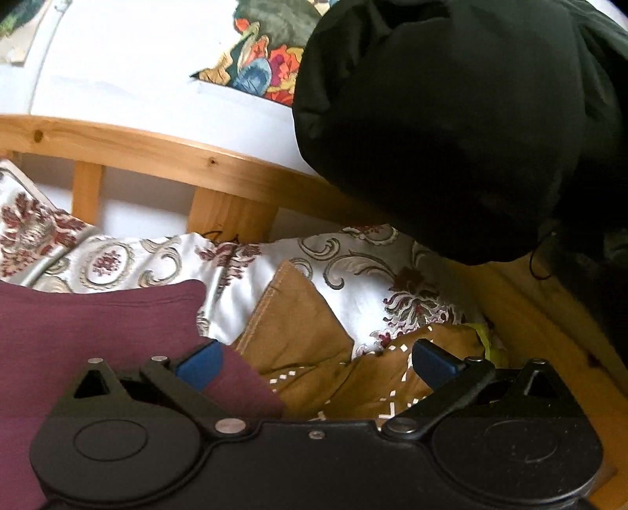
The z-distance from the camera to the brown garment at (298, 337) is 20.4 centimetres.
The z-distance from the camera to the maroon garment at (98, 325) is 16.7 centimetres.
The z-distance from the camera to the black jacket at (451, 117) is 13.1 centimetres.
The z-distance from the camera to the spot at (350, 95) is 15.2 centimetres.
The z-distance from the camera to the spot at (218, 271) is 31.1 centimetres.
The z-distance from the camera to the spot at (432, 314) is 28.3 centimetres.
